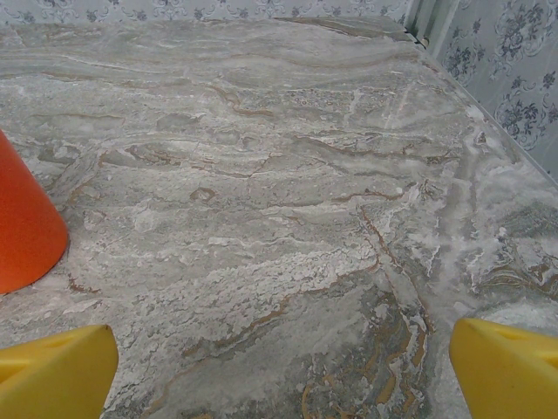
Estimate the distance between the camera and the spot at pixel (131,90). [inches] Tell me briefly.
About 10.9 in from the camera.
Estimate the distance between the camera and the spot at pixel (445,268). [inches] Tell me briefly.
About 7.2 in from the camera.
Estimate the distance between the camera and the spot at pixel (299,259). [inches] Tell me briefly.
About 7.1 in from the camera.
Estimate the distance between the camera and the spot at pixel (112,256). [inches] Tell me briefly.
About 7.0 in from the camera.
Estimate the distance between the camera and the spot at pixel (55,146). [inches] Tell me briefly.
About 9.0 in from the camera.
